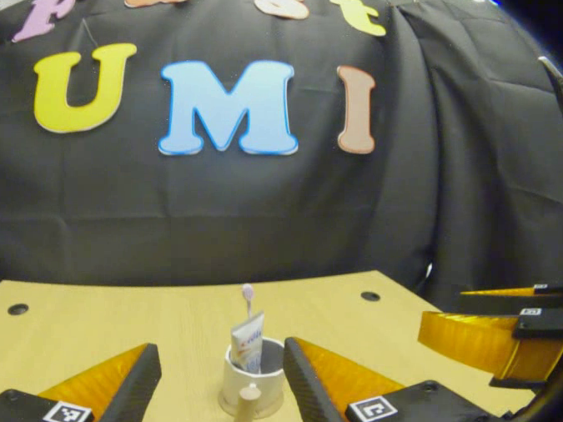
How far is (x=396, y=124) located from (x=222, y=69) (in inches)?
23.22

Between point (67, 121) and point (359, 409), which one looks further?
point (67, 121)

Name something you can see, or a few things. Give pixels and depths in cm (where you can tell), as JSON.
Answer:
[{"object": "wooden desktop", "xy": [69, 341], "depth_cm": 28.8}, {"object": "round coaster", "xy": [273, 407], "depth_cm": 25.1}, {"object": "toothpaste tube", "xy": [248, 344]}, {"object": "toothbrush", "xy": [248, 296]}]

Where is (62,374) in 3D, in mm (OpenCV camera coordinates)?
(-290, 265, 209)

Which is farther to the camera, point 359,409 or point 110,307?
point 110,307

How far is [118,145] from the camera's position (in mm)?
611

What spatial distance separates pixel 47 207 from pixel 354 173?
0.930m

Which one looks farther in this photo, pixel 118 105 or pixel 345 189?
pixel 345 189

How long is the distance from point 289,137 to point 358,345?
62.5cm

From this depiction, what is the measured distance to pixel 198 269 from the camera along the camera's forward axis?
728 mm

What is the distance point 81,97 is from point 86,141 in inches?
6.56

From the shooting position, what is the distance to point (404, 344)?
0.397 metres

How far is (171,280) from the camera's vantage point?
2.308ft

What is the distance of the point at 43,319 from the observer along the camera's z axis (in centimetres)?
31.9

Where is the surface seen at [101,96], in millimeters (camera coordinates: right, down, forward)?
(-482, -396, 572)

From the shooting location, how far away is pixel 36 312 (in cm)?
32.8

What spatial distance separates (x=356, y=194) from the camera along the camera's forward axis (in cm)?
81.4

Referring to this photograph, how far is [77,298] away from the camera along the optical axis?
0.425 metres
